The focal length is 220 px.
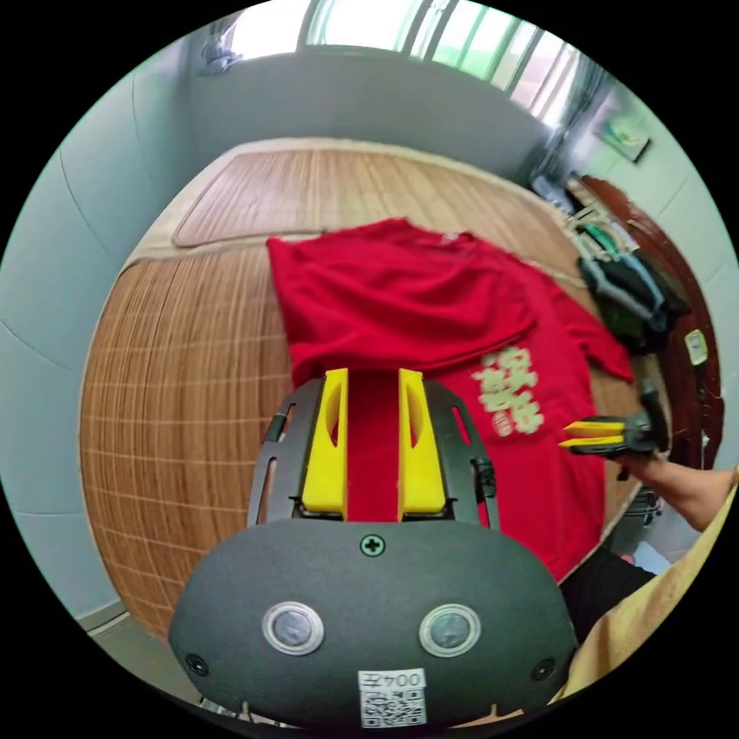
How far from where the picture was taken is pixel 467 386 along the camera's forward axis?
0.306 m

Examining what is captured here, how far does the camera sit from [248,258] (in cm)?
32.1

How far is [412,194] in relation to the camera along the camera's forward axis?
486mm

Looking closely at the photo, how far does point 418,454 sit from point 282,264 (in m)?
0.345

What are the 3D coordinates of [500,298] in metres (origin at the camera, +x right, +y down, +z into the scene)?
(0.264, -0.160, 0.381)

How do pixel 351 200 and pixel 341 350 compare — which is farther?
pixel 351 200

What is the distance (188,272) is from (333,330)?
1.039 ft

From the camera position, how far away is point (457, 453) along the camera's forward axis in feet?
0.250

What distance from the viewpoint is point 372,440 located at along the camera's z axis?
0.258 metres

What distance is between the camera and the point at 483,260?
0.408 metres

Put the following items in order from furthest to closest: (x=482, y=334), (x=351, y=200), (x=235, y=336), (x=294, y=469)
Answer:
1. (x=351, y=200)
2. (x=482, y=334)
3. (x=235, y=336)
4. (x=294, y=469)

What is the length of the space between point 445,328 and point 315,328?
198mm

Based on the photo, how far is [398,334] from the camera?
12.21 inches

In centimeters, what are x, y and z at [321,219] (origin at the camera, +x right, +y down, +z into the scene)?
(-10.6, -33.2, 38.4)

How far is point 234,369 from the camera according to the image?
26.3cm

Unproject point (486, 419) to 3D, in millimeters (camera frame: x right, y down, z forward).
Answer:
(170, 63, 293)

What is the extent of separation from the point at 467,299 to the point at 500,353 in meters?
0.115

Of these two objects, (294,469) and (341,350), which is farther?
(341,350)

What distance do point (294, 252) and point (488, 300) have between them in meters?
0.367

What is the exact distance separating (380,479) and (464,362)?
8.32 inches

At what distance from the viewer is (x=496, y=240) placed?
0.478 metres

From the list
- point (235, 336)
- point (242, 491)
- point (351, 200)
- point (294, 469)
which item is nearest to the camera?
point (294, 469)

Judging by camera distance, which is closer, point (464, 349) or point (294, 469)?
point (294, 469)
